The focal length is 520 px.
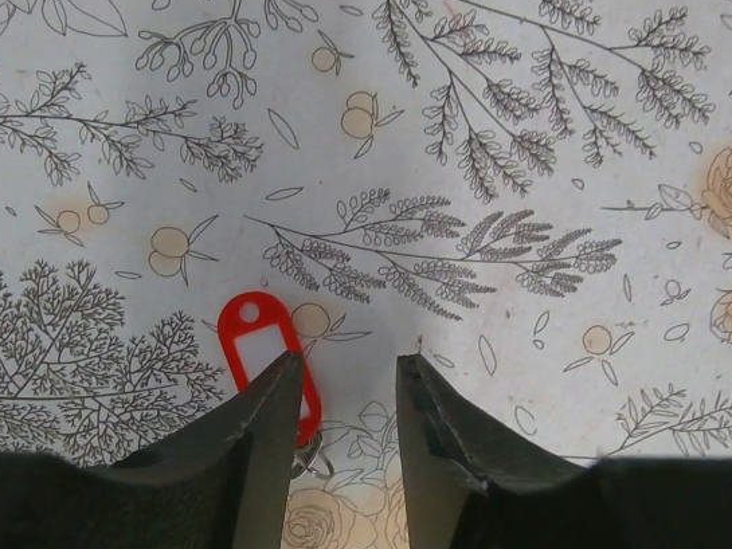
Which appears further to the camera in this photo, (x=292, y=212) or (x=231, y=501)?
(x=292, y=212)

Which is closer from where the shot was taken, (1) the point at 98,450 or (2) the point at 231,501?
(2) the point at 231,501

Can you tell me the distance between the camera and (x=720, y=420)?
16.6 centimetres

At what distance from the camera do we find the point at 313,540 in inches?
6.38

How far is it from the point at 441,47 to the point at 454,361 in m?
0.09

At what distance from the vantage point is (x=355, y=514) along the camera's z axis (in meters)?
0.16

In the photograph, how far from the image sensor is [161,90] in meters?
0.15

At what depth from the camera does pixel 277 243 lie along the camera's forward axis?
6.16 inches

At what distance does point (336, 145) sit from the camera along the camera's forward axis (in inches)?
6.14

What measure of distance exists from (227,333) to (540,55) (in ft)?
0.41

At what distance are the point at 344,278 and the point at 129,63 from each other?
0.288 ft

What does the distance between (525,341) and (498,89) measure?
0.08 metres

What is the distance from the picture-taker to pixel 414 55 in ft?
0.51

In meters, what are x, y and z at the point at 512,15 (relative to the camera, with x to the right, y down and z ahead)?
(0.043, -0.076, 0.156)

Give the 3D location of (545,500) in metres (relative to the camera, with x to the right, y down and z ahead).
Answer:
(0.014, 0.018, 0.041)

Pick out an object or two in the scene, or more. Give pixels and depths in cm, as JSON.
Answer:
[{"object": "red key", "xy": [255, 342], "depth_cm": 15.7}]

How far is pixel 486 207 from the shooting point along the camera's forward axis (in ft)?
0.52
